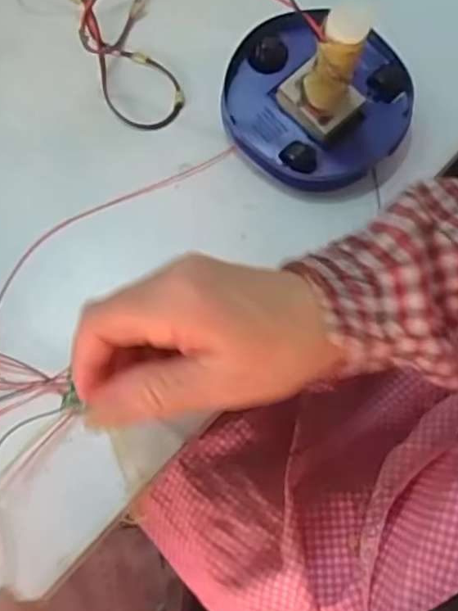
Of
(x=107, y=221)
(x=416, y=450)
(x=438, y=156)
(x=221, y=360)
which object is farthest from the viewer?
(x=438, y=156)

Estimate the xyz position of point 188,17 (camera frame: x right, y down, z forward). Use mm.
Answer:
(-28, -193, 440)

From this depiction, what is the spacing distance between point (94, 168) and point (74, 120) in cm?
3.8

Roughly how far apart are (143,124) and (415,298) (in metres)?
0.220

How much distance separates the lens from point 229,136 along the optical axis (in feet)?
1.317

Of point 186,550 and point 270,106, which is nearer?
point 270,106

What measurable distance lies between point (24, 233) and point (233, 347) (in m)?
0.184

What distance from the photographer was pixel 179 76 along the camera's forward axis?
0.423 metres

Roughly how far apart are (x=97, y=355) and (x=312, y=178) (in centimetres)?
17.9

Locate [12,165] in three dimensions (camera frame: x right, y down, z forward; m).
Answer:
(-0.134, -0.087, 0.399)

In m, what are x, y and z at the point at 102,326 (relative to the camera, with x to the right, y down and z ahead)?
(-0.053, 0.009, 0.269)

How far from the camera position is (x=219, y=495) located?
50.9cm

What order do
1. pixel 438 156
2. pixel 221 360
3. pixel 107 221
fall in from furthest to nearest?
pixel 438 156 > pixel 107 221 > pixel 221 360

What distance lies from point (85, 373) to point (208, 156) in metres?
0.183

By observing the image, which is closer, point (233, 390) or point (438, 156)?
point (233, 390)

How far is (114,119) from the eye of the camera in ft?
1.350

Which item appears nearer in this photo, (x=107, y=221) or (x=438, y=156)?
(x=107, y=221)

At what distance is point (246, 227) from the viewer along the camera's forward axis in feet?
1.295

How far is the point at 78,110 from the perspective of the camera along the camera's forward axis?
415 mm

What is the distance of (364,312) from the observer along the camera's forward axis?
27.3cm

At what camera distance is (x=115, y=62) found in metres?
0.428

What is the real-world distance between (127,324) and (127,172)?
0.537 ft

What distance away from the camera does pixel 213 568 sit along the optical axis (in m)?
0.488
